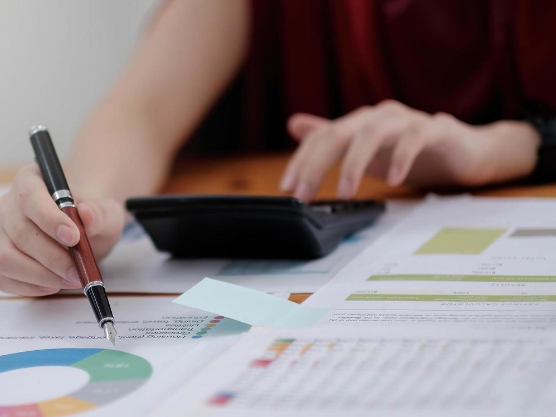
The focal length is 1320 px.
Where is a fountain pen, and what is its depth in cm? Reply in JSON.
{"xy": [83, 244], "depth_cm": 74.9}
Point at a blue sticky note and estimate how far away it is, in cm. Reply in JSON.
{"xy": [249, 305], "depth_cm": 70.2}
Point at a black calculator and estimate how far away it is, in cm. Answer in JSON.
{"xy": [249, 224], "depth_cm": 78.5}
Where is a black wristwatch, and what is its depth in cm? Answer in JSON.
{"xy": [546, 140], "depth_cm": 91.2}
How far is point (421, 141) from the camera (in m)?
0.869
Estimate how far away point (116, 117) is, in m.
1.040
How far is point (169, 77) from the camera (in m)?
1.094
